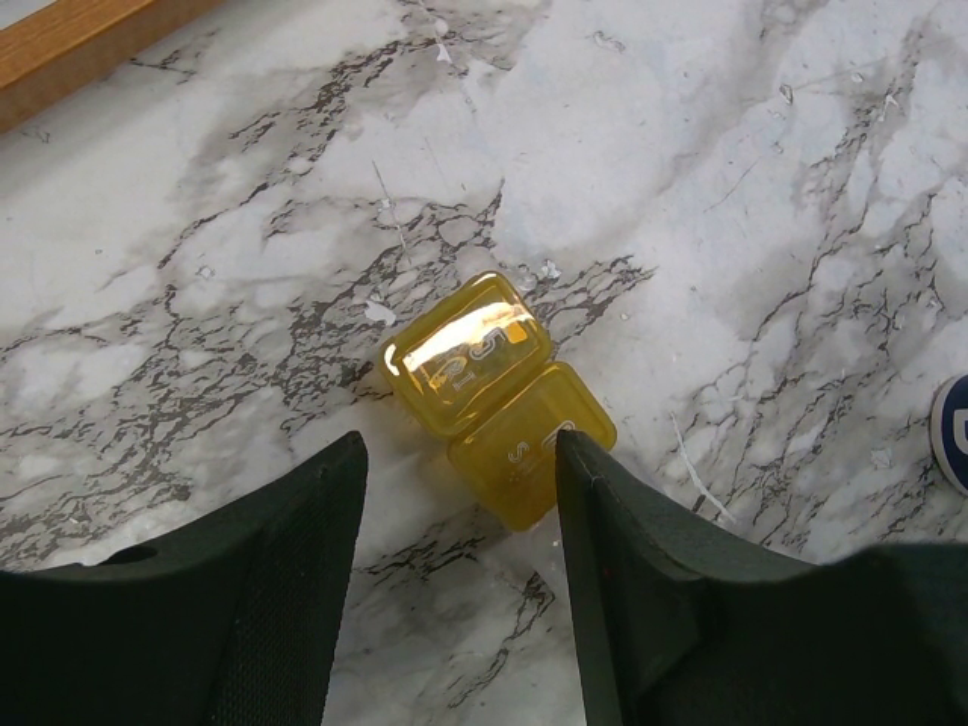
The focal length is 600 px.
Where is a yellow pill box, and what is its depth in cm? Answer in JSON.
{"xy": [469, 369], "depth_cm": 14.7}
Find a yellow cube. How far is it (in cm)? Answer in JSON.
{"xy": [505, 457], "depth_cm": 14.7}
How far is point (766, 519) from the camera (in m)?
0.20
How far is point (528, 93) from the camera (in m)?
0.19
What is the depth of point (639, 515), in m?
0.09
